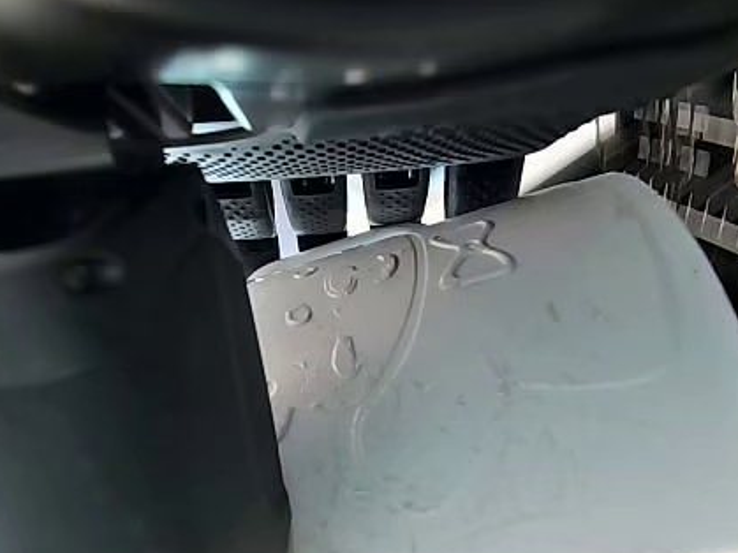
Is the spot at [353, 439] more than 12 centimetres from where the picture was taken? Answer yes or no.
No.
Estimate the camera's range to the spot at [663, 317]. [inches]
3.2
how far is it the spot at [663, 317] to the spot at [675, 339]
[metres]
0.003
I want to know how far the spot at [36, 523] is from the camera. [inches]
1.8
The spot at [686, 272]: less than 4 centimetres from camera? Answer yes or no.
No.
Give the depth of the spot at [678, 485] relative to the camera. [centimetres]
7.8
